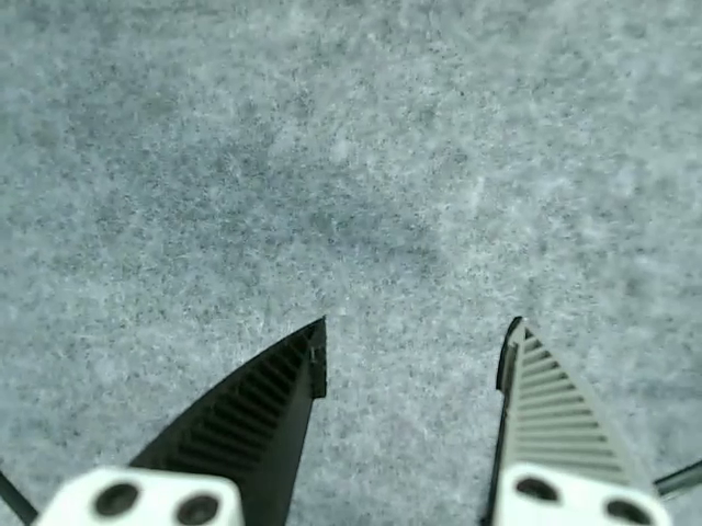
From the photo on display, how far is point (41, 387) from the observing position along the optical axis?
0.578ft

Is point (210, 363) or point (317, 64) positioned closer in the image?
point (317, 64)

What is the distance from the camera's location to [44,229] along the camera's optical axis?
0.536ft

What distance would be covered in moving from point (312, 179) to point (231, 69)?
3.9 cm

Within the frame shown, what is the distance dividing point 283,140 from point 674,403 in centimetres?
14.4

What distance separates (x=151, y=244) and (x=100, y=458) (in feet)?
0.271

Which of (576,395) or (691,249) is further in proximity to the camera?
(691,249)

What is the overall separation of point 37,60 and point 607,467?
0.182 m

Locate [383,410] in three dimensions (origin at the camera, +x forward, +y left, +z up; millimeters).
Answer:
(163, -11, -48)

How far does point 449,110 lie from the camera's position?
14.1 centimetres

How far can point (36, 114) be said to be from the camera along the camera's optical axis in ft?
0.510

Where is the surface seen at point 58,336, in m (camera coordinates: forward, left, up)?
(0.171, 0.100, -0.025)

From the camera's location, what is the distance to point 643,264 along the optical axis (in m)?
0.144

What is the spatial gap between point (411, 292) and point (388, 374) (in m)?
0.028

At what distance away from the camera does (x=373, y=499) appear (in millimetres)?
170

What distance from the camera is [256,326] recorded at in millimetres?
162

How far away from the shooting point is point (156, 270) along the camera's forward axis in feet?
0.531

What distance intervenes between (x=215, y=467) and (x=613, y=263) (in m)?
0.122

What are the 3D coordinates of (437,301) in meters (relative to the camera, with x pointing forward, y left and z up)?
(0.153, -0.027, -0.012)

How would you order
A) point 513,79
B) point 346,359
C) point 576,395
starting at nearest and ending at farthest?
1. point 576,395
2. point 513,79
3. point 346,359

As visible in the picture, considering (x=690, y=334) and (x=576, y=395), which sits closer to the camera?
(x=576, y=395)

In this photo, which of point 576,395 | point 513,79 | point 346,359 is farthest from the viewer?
point 346,359

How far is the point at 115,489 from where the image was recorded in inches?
2.88
